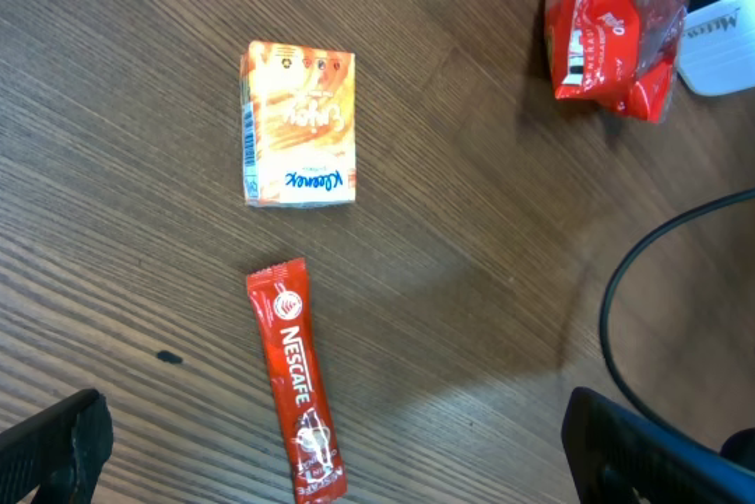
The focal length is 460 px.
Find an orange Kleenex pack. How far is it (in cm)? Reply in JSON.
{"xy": [298, 79], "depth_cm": 21.2}
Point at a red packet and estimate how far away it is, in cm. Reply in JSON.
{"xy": [276, 284], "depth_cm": 23.9}
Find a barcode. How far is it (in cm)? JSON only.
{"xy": [250, 186], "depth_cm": 22.0}
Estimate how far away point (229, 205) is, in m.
0.233
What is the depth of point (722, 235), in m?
0.436
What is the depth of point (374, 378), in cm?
28.5
